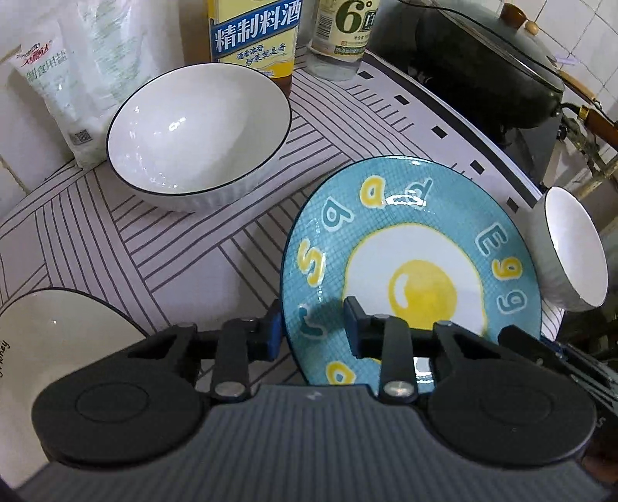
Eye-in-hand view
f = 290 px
**Question:** Which is the more distant of pixel (x=308, y=113) and pixel (x=420, y=292)? Reply in plain English.
**Answer:** That would be pixel (x=308, y=113).

**Question:** Would you say pixel (x=73, y=207) lies more than 8 centimeters from where the camera is? (Y/N)
**Answer:** Y

**Question:** What's the as-the-crow-flies distance from pixel (x=420, y=292) to pixel (x=170, y=144)? Reply in plain English.
**Answer:** I get 20.7 centimeters.

